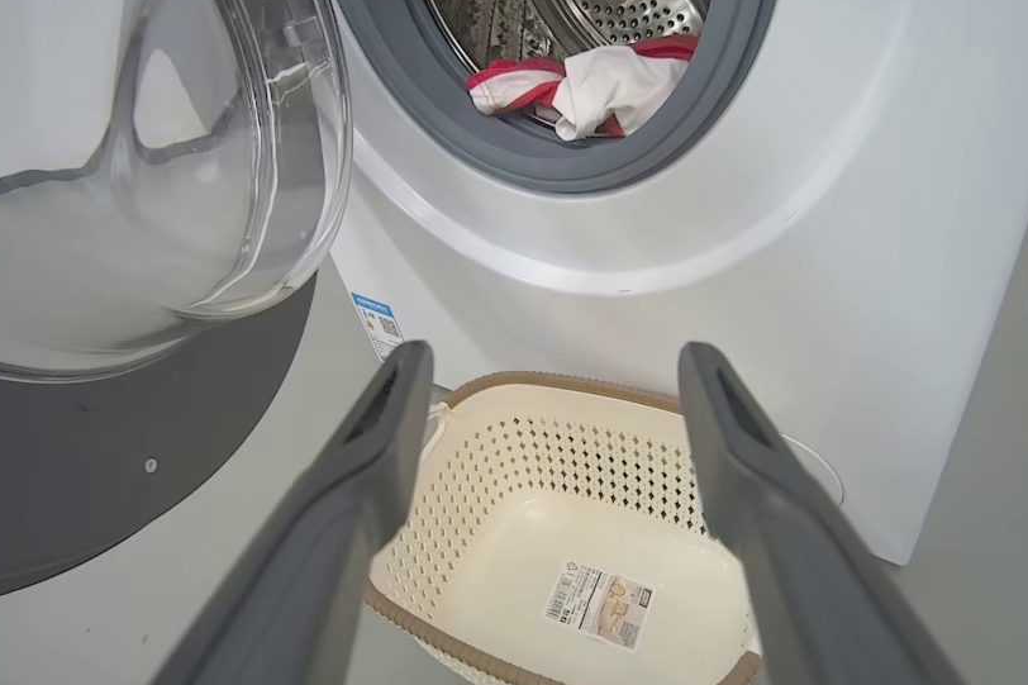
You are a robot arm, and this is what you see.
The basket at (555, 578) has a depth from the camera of 22.3 inches.
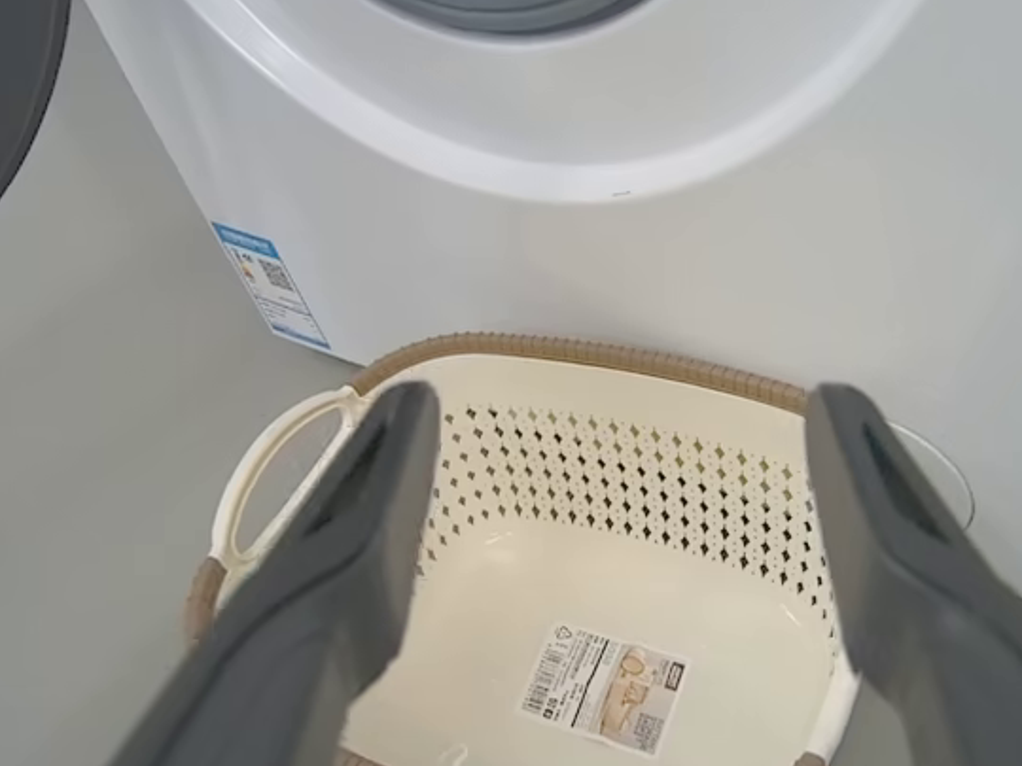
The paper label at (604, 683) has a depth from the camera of 20.6 inches.
